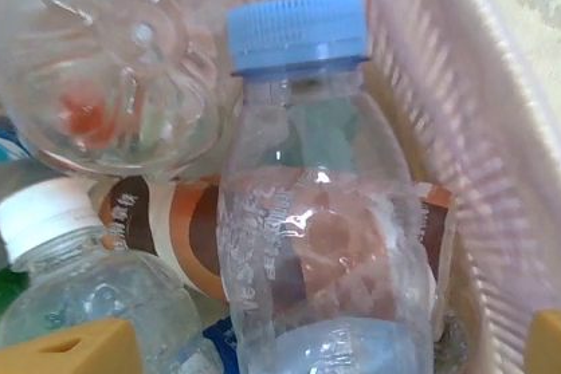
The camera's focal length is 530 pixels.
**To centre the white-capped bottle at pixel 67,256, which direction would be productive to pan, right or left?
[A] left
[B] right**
A

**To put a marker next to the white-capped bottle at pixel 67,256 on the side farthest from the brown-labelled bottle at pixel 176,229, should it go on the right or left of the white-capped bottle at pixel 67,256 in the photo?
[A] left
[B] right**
A

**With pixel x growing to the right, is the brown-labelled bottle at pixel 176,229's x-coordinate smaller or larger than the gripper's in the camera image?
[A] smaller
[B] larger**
A

